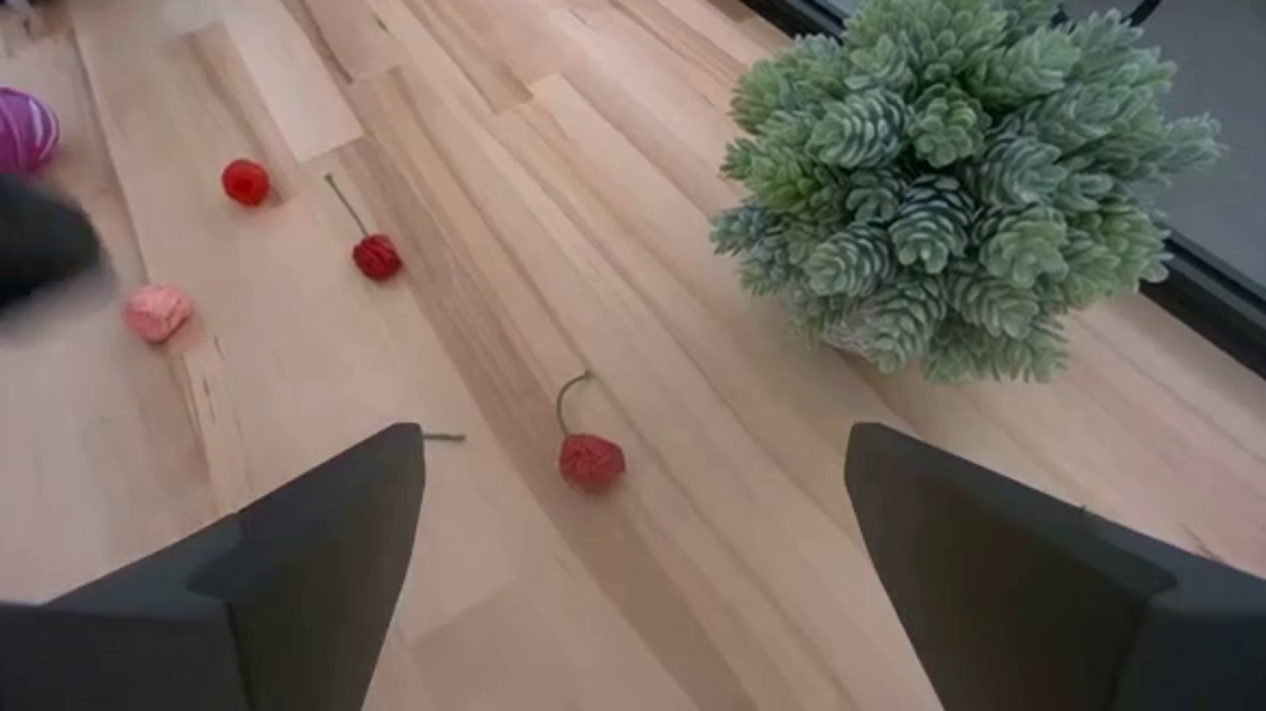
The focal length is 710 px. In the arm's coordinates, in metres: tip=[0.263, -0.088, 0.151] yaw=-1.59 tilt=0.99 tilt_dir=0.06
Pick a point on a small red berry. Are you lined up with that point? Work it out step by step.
Small red berry: pixel (246, 178)
Spot straight below the gripper: (668, 654)
Offset right in the picture ≈ -0.204 m
Offset up in the picture ≈ 0.230 m
Picture right, in the arm's axes = (cos(yaw), sin(yaw)) = (cos(-1.59), sin(-1.59)) = (-0.019, -1.000)
Picture up, in the arm's axes = (-sin(yaw), cos(yaw)) = (1.000, -0.019)
Move = offset right * picture right + offset up * picture up = -0.204 * (-0.019, -1.000) + 0.230 * (1.000, -0.019) = (0.234, 0.200) m
Goal = tip + move = (0.263, -0.088) + (0.234, 0.200) = (0.497, 0.112) m
Distance to move = sqrt(0.234^2 + 0.200^2) = 0.308 m
Lined up (within 0.02 m)? 0.308 >= 0.02, so no
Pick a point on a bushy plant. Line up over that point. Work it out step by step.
Bushy plant: pixel (954, 159)
Spot straight below the gripper: (668, 654)
Offset right in the picture ≈ 0.090 m
Offset up in the picture ≈ 0.104 m
Picture right, in the arm's axes = (cos(yaw), sin(yaw)) = (cos(-1.59), sin(-1.59)) = (-0.019, -1.000)
Picture up, in the arm's axes = (-sin(yaw), cos(yaw)) = (1.000, -0.019)
Move = offset right * picture right + offset up * picture up = 0.090 * (-0.019, -1.000) + 0.104 * (1.000, -0.019) = (0.102, -0.092) m
Goal = tip + move = (0.263, -0.088) + (0.102, -0.092) = (0.365, -0.180) m
Distance to move = sqrt(0.102^2 + (-0.092)^2) = 0.137 m
Lined up before moving (within 0.02 m)? 0.137 >= 0.02, so no
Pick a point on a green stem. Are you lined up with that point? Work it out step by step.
Green stem: pixel (582, 376)
Spot straight below the gripper: (668, 654)
Offset right in the picture ≈ -0.029 m
Offset up in the picture ≈ 0.112 m
Picture right, in the arm's axes = (cos(yaw), sin(yaw)) = (cos(-1.59), sin(-1.59)) = (-0.019, -1.000)
Picture up, in the arm's axes = (-sin(yaw), cos(yaw)) = (1.000, -0.019)
Move = offset right * picture right + offset up * picture up = -0.029 * (-0.019, -1.000) + 0.112 * (1.000, -0.019) = (0.113, 0.027) m
Goal = tip + move = (0.263, -0.088) + (0.113, 0.027) = (0.376, -0.061) m
Distance to move = sqrt(0.113^2 + 0.027^2) = 0.116 m
Lined up (within 0.02 m)? 0.116 >= 0.02, so no
